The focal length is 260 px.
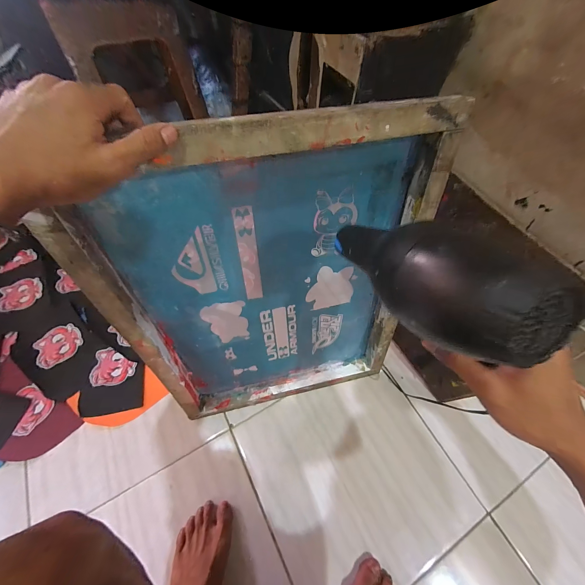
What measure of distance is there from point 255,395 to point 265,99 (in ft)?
2.89

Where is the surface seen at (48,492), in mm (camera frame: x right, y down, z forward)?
(-482, 395, 513)

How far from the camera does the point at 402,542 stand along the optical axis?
1.658 feet

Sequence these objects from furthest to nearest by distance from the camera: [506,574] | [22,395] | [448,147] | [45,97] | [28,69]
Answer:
1. [28,69]
2. [22,395]
3. [506,574]
4. [448,147]
5. [45,97]

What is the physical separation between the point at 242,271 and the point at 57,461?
587 millimetres

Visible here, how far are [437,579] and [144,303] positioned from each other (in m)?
0.71

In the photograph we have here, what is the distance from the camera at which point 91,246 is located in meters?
0.28

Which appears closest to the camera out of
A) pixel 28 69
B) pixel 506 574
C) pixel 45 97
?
pixel 45 97

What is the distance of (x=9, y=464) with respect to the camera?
0.53m

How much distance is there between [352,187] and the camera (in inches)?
13.48

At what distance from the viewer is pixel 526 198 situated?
57.4cm

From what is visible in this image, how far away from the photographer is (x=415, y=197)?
35.4 cm

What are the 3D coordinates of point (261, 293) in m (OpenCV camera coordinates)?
(-0.051, 0.001, 0.424)

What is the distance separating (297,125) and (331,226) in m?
0.15

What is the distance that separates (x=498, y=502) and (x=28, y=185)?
0.86m

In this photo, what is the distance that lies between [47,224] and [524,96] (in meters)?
0.79

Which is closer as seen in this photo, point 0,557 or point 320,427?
point 0,557

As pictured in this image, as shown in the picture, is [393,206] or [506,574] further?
[506,574]

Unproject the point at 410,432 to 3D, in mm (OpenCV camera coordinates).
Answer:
(270, 321, 594)

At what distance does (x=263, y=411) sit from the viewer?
60.5cm

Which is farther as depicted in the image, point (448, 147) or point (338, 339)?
point (338, 339)

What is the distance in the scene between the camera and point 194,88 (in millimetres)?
762

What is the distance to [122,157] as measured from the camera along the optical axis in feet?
0.65
